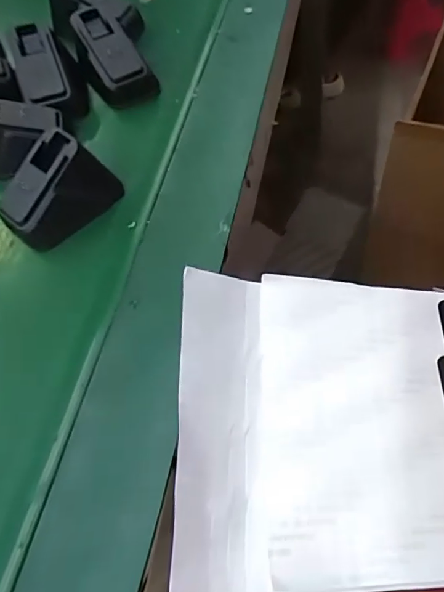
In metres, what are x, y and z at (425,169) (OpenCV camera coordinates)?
(0.277, -0.169, 0.569)

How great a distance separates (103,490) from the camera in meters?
0.220

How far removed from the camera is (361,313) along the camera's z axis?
0.269m

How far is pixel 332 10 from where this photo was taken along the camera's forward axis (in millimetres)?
1126

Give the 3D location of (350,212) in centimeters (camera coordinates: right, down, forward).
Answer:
(33.6, -20.9, 110.6)

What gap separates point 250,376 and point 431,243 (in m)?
0.536

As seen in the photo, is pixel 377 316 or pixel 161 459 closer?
pixel 161 459

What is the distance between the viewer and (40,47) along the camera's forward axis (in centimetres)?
36.4

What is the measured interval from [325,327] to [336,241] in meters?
0.905

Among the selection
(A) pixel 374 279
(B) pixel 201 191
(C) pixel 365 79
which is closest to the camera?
(B) pixel 201 191

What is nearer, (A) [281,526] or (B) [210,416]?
(A) [281,526]

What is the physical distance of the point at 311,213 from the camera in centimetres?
111.0

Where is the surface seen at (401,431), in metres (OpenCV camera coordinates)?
(0.102, 0.077, 0.234)

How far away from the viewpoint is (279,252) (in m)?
1.128

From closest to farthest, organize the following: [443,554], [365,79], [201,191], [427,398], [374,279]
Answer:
[443,554] → [427,398] → [201,191] → [374,279] → [365,79]

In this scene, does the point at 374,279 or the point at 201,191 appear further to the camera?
the point at 374,279

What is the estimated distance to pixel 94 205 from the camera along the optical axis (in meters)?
0.305

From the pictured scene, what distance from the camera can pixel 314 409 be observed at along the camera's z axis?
238 millimetres

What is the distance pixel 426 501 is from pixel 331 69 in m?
1.454

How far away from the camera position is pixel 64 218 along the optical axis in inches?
11.81

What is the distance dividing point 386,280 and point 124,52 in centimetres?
53.0

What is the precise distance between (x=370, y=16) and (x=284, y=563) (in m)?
1.505

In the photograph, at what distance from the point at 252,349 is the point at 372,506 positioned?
10.4 cm
